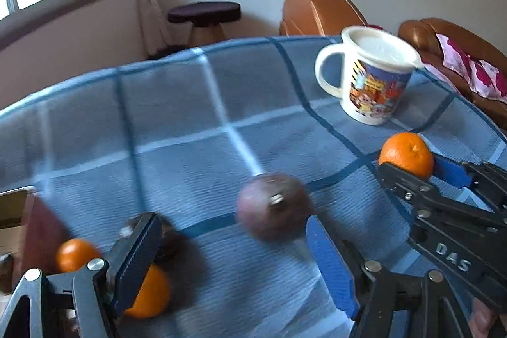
- I'd like to know the width of the purple round fruit at 274,205. In millimetres, please. Tell me briefly.
- About 49 millimetres across.
- what is distance between the purple round fruit at 274,205 and the stool at 205,16
In millimetres, please. Tell me briefly.
- Approximately 1861 millimetres.
- When you look at this picture and think about how far things are from the camera, which would you say is nearer, the purple round fruit at 274,205 or the cloth at 170,136? Tell me briefly.
- The purple round fruit is in front.
